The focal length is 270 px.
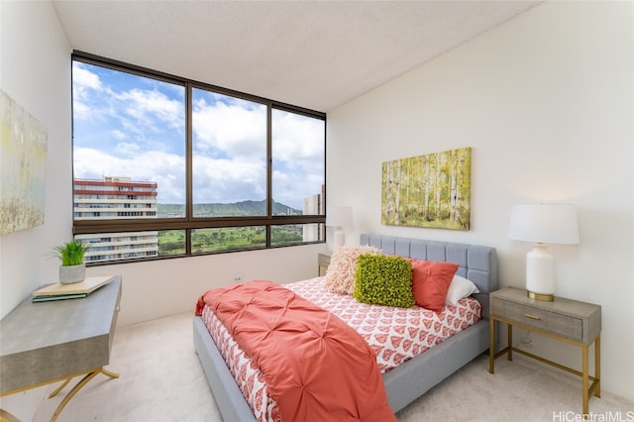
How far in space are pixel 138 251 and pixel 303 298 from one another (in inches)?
83.4

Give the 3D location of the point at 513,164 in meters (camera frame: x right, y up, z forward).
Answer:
(1.70, 0.40, 2.38)

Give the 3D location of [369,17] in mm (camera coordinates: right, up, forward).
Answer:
(432, 1608, 2281)

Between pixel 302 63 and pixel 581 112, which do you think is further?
pixel 302 63

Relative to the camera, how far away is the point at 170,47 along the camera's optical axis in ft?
8.79

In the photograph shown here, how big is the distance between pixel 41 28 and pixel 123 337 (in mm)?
2640

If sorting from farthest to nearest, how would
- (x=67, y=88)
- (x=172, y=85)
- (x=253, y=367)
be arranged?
(x=172, y=85) > (x=67, y=88) > (x=253, y=367)

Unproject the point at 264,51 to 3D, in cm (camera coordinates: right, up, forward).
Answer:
(-52, 160, 275)

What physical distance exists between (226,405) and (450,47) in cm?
348

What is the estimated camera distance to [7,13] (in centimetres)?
145

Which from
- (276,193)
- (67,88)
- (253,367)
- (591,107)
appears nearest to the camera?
(253,367)

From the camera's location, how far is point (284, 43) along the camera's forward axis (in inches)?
103

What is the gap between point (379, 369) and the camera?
5.30 ft

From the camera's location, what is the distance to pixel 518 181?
2.35 meters

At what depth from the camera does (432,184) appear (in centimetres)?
292

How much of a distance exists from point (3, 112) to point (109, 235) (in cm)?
200

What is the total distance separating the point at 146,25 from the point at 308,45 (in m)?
1.42

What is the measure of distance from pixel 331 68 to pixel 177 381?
330cm

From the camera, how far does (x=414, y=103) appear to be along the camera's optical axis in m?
3.14

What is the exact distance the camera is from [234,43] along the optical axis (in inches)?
103

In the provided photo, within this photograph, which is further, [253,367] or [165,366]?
[165,366]

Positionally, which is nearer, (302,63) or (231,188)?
(302,63)

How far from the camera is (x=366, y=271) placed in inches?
93.6
